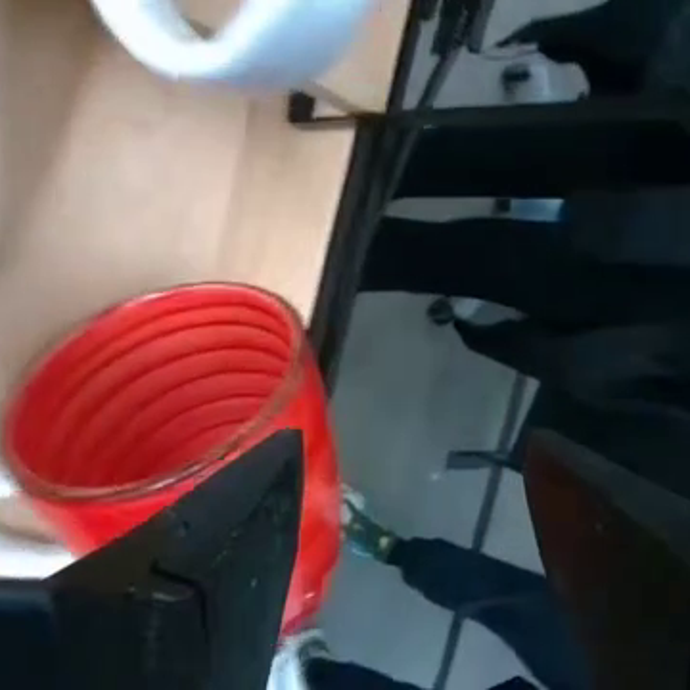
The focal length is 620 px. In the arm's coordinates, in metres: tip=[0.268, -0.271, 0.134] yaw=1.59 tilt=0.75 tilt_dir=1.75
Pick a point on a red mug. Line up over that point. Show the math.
Red mug: pixel (163, 432)
Going straight down, the gripper lands at: (134, 342)
Error right in the image ≈ 0.002 m
Error up in the image ≈ -0.029 m
Image right, in the arm's axes = (cos(yaw), sin(yaw)) = (cos(1.59), sin(1.59)) = (-0.019, 1.000)
Image up, in the arm's axes = (-sin(yaw), cos(yaw)) = (-1.000, -0.019)
Move = error right * image right + error up * image up = 0.002 * (-0.019, 1.000) + (-0.029) * (-1.000, -0.019) = (0.029, 0.003) m
Goal = tip + move = (0.268, -0.271) + (0.029, 0.003) = (0.297, -0.268) m
Distance to move = sqrt(0.029^2 + 0.003^2) = 0.029 m
Lined up before the move (within 0.02 m)? 0.029 >= 0.02, so no
